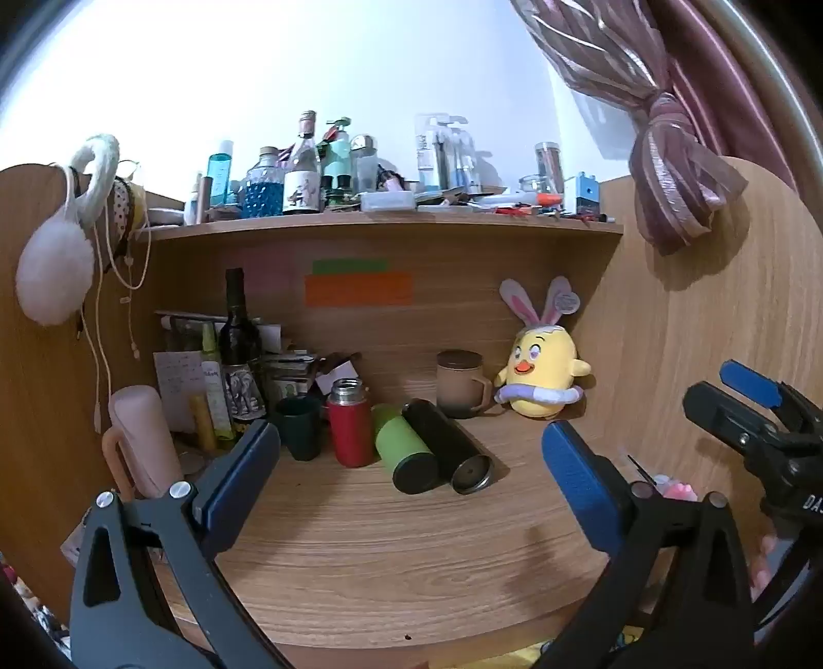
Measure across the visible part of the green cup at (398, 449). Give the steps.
True size ≈ 5.8 cm
Edges: (381, 458), (420, 438)
Apparent size = √((420 - 381)² + (458 - 438)²) = 44 px
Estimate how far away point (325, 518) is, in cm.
32.7
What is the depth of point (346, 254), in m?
0.579
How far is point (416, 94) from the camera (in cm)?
53.4
